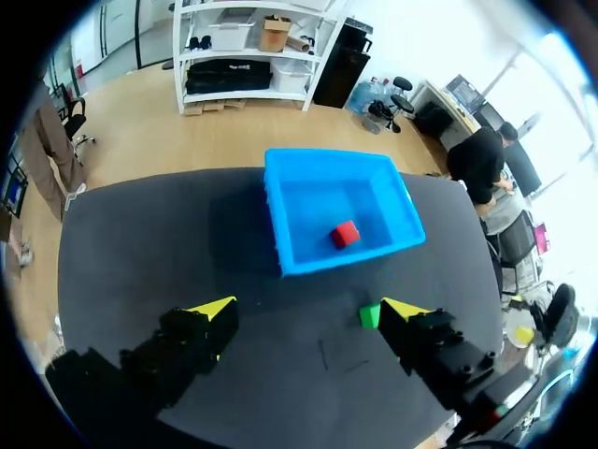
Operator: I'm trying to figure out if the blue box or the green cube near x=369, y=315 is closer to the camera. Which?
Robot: The blue box.
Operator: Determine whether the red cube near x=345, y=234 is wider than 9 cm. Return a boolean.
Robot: False
